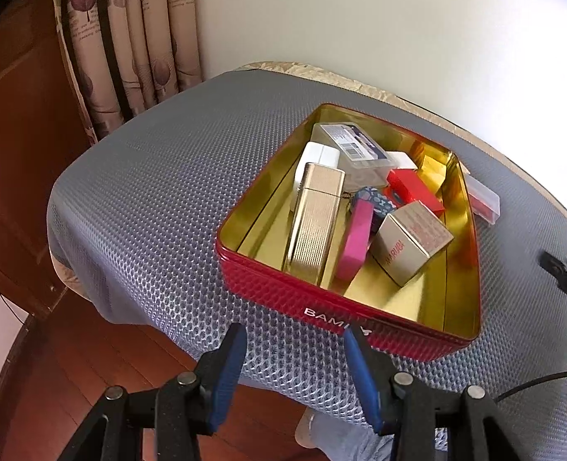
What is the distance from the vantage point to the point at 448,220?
0.755 feet

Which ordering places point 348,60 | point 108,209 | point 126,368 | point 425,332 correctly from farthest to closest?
point 126,368
point 348,60
point 108,209
point 425,332

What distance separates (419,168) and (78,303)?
1.145 m

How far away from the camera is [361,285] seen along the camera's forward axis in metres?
0.199

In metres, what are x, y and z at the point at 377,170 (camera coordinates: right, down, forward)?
(0.095, -0.064, 0.245)

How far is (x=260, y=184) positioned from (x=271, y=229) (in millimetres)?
45

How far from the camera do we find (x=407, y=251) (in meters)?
0.177

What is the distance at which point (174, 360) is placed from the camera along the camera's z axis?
666 mm

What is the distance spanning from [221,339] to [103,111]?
73.6 centimetres

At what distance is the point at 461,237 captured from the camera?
0.194 m

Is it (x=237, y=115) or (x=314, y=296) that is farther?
(x=237, y=115)

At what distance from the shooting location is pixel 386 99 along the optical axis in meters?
0.478

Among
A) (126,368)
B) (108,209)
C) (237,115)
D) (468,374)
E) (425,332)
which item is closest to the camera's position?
(425,332)

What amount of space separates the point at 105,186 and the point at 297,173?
0.250m

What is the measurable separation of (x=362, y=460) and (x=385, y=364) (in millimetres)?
253

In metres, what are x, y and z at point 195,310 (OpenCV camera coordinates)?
(-0.068, 0.060, 0.181)

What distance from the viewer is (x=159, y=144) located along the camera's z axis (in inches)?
12.77

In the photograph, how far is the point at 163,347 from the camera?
0.689m

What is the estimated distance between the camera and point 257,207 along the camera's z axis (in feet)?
0.695

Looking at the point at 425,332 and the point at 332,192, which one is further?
the point at 332,192

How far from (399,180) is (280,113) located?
23.8 cm

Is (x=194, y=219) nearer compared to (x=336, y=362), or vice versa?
(x=336, y=362)

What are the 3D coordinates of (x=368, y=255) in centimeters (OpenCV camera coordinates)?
(7.4, 2.1, 21.5)
